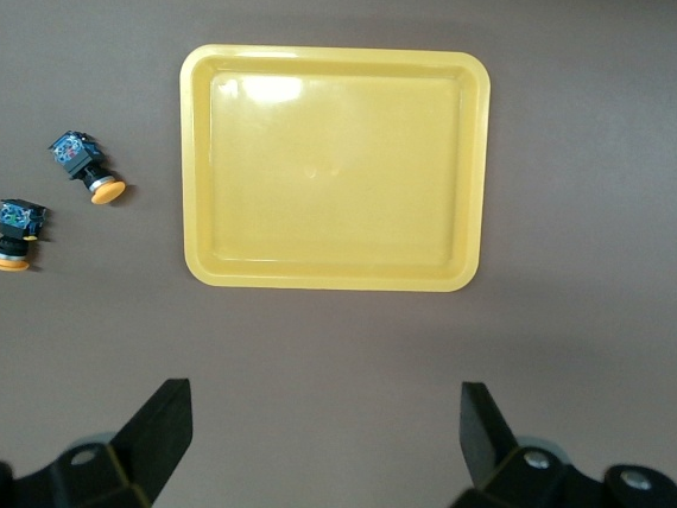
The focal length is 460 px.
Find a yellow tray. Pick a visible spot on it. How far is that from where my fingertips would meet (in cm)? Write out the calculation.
Where the fingertips would meet: pixel (330, 392), depth ≈ 16.4 cm
Yellow tray: pixel (335, 160), depth ≈ 53.2 cm
Ahead = object depth - fingertip depth = 53.2 - 16.4 = 36.8 cm
Right of the fingertips ≈ -1.8 cm
Down from the fingertips ≈ -13.4 cm
Straight-line distance = sqrt(ahead^2 + right^2 + down^2) = sqrt(36.8^2 + (-1.8)^2 + (-13.4)^2) = 39.2 cm
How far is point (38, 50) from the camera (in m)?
0.511
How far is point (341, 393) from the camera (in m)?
0.573
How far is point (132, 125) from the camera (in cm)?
52.4
